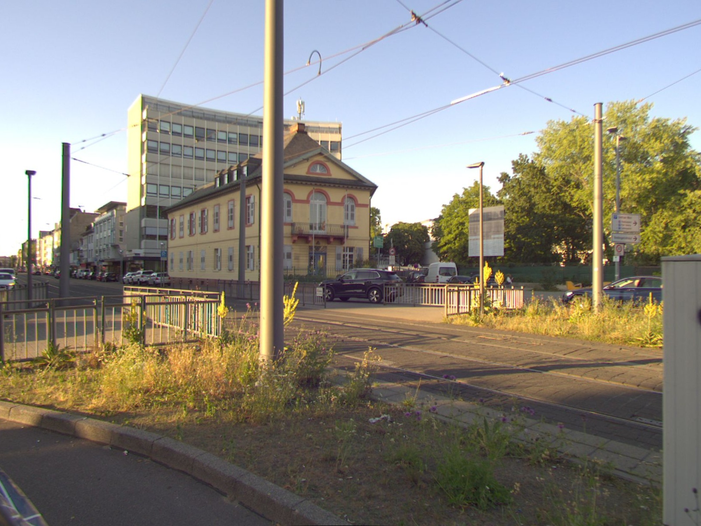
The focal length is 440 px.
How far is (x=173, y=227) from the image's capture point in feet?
176

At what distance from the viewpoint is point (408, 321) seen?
43.3 feet

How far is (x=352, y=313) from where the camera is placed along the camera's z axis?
1581 centimetres

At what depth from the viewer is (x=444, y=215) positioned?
258ft

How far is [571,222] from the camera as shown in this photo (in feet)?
180

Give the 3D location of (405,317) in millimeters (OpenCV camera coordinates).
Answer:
(1767, 1708, 14235)

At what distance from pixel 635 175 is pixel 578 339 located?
4611 cm

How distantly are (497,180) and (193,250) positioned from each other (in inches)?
1668

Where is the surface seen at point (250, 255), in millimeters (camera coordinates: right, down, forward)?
(-8310, -569, 36244)

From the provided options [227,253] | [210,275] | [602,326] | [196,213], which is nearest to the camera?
[602,326]

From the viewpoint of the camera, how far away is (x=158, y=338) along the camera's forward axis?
30.6 ft

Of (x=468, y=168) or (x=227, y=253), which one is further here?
(x=227, y=253)

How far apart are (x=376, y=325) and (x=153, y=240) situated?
67.2 m

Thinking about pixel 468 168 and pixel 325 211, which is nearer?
pixel 468 168

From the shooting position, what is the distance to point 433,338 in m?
9.95

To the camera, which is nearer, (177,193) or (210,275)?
(210,275)

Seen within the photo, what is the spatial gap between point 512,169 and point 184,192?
161 feet

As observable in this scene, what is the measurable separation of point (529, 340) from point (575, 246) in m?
53.6

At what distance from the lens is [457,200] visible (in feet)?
256

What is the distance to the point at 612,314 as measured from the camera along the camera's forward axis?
40.4ft

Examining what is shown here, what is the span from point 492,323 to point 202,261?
37.9m

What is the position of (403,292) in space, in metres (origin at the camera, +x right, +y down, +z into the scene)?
(2.43, 1.33, 20.35)

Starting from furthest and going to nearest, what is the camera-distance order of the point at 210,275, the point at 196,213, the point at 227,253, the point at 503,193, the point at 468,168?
the point at 503,193
the point at 196,213
the point at 210,275
the point at 227,253
the point at 468,168
